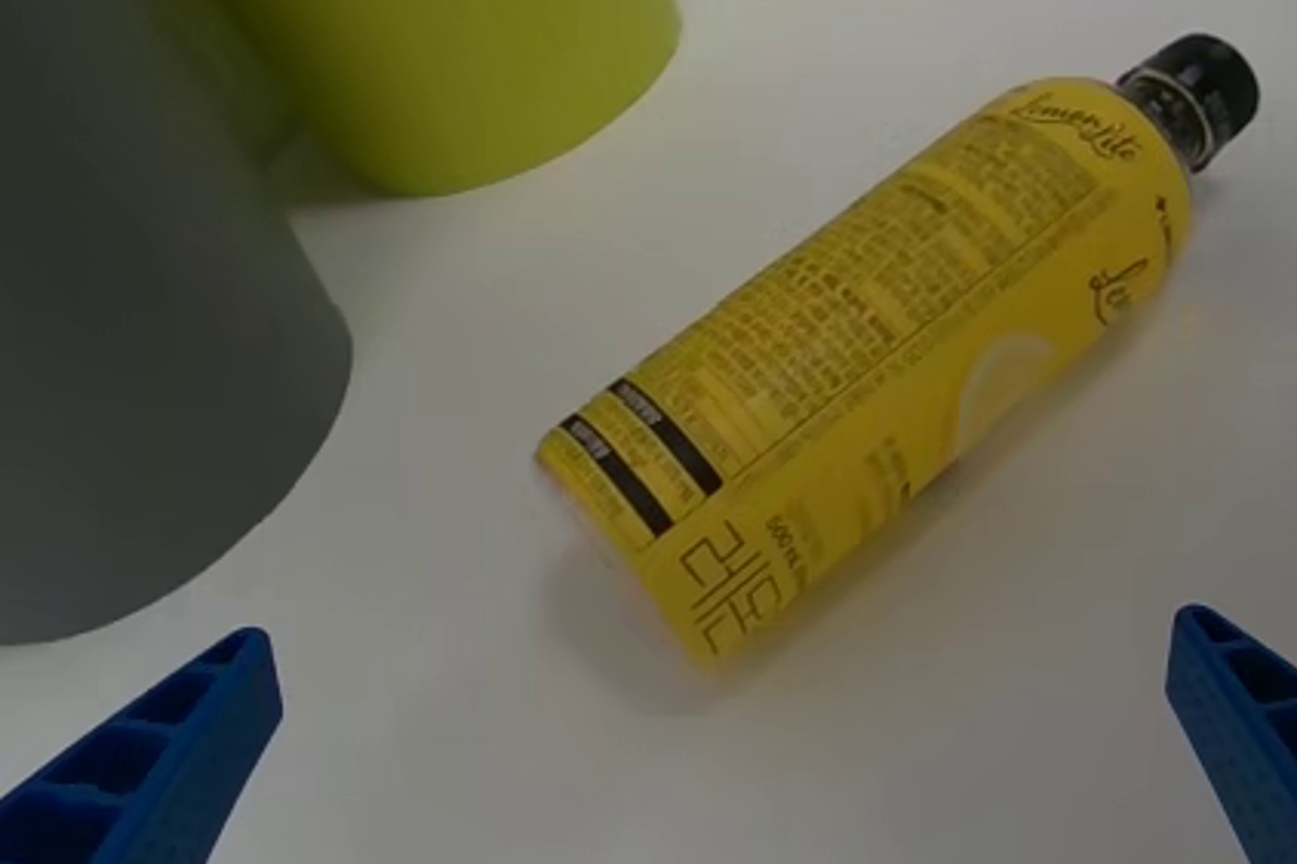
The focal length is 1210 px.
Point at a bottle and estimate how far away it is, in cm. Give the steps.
Pixel: (892, 367)
Edge pixels: (850, 207), (1009, 414)
Size in pixels = sqrt((1009 - 850)**2 + (414 - 207)**2) = 261 px
True size ~ 6.1 cm
Depth = focal length * true size / size in pixels = 1210 * 6.1 / 261 = 28.3 cm
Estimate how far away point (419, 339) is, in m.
0.41
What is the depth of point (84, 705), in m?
0.34
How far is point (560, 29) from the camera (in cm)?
43.0
